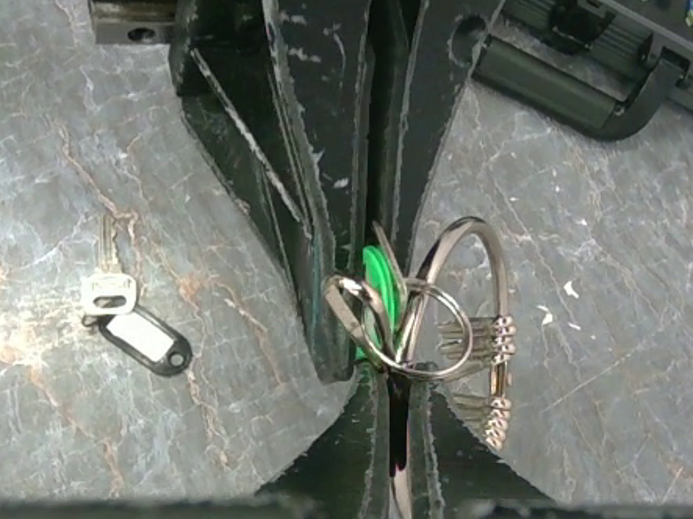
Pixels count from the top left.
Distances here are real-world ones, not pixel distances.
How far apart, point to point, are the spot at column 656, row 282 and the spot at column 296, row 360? Somewhere around 22.9 centimeters.
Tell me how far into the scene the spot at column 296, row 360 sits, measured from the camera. Approximately 34.5 centimeters.
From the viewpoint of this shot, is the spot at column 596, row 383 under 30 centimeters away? no
